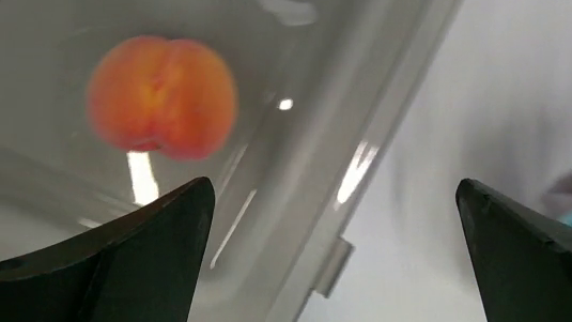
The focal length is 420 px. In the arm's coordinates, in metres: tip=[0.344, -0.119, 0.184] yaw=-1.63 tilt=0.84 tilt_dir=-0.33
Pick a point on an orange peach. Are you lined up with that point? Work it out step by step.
Orange peach: at (163, 93)
Spot straight below the gripper: (275, 147)
Gap right in the picture ≈ -0.069 m
Gap up in the picture ≈ 0.037 m
Picture right, in the arm's axes = (cos(yaw), sin(yaw)) = (cos(-1.63), sin(-1.63)) = (-0.059, -0.998)
Picture up, in the arm's axes = (-sin(yaw), cos(yaw)) = (0.998, -0.059)
Move = gap right × picture right + gap up × picture up = -0.069 × (-0.059, -0.998) + 0.037 × (0.998, -0.059) = (0.041, 0.067) m
Goal = tip + move = (0.344, -0.119) + (0.041, 0.067) = (0.385, -0.052) m
Distance to move = √(0.041² + 0.067²) = 0.079 m
Lined up (within 0.02 m)? 0.079 ≥ 0.02, so no
